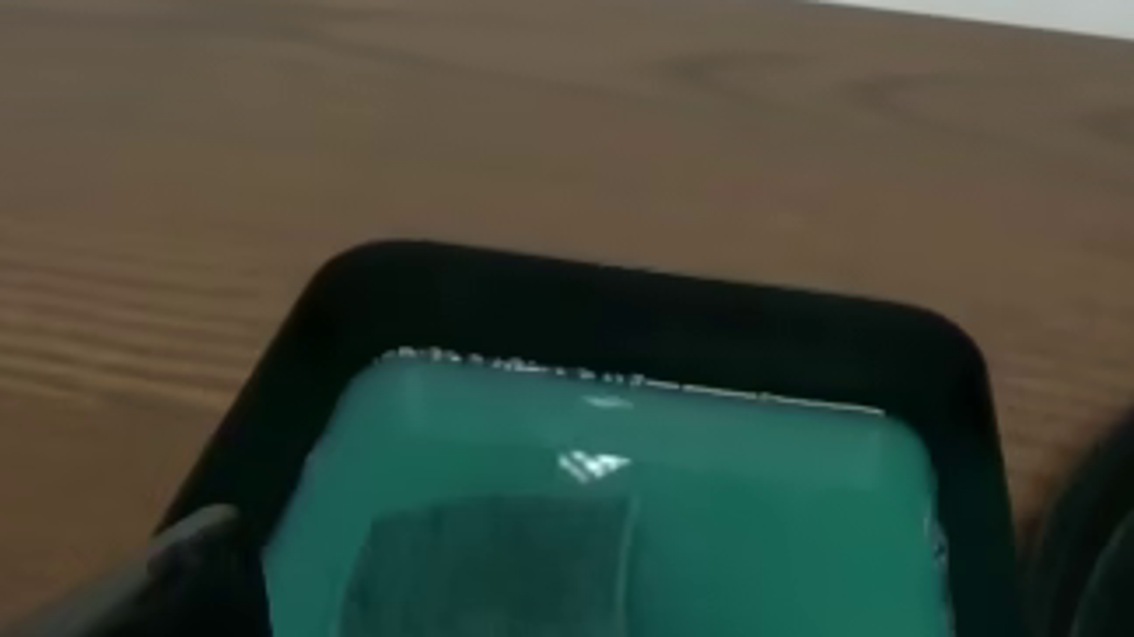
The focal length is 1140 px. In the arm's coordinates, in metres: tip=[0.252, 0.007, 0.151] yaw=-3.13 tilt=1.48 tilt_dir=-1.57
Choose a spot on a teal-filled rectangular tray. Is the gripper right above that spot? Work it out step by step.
Teal-filled rectangular tray: pixel (719, 537)
Going straight down, the gripper lands: below the image
Offset right in the image: about 0.019 m
Offset up in the image: about 0.138 m
Image right, in the arm's axes = (cos(yaw), sin(yaw)) = (cos(-3.13), sin(-3.13)) = (-1.000, -0.012)
Image up, in the arm's axes = (-sin(yaw), cos(yaw)) = (0.012, -1.000)
Move = offset right * image right + offset up * image up = 0.019 * (-1.000, -0.012) + 0.138 * (0.012, -1.000) = (-0.017, -0.138) m
Goal = tip + move = (0.252, 0.007) + (-0.017, -0.138) = (0.235, -0.131) m
Length of the move = sqrt((-0.017)^2 + (-0.138)^2) = 0.139 m
Lined up (within 0.02 m)? 0.139 >= 0.02, so no
